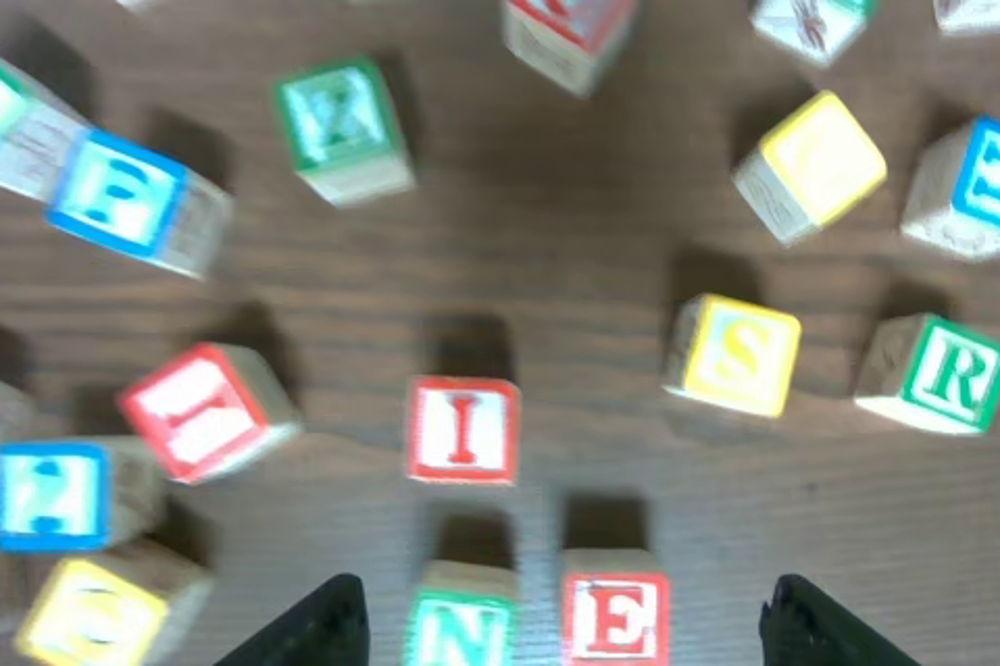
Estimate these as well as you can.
**Question:** Is a leftward move in the image the correct choice for getting from the green cube at [336, 105] to the yellow cube at [734, 342]?
Options: yes | no
**Answer:** no

**Question:** Were the green cube at [336, 105] and the yellow cube at [734, 342] swapped, would the camera then see the green cube at [336, 105] to the right or left of the yellow cube at [734, 342]?
Options: right | left
**Answer:** right

**Question:** Tearing strips off a print of this image starting at its top, which of the green cube at [336, 105] or the yellow cube at [734, 342] is torn away first?
Options: the green cube | the yellow cube
**Answer:** the green cube

